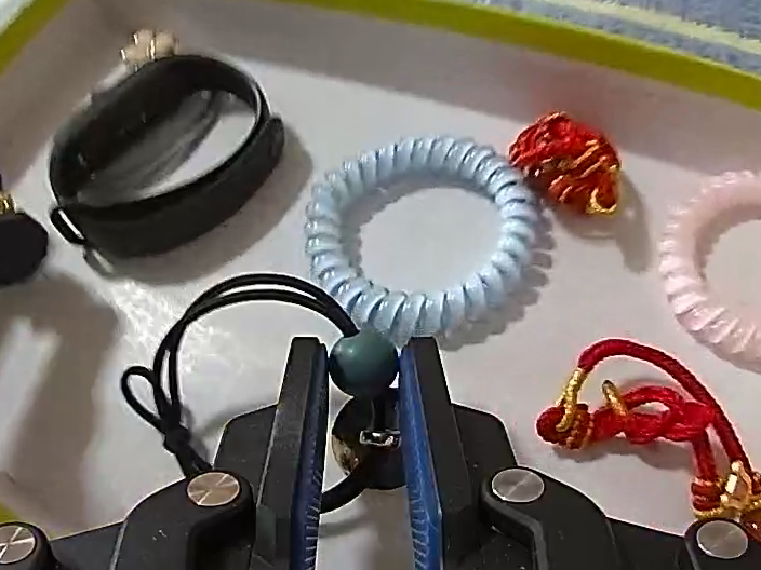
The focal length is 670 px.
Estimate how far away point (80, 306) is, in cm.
16.1
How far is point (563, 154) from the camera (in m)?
0.144
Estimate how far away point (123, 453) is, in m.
0.136
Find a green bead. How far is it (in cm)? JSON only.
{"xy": [363, 363], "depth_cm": 11.2}
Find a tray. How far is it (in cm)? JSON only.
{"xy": [3, 396], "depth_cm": 14.8}
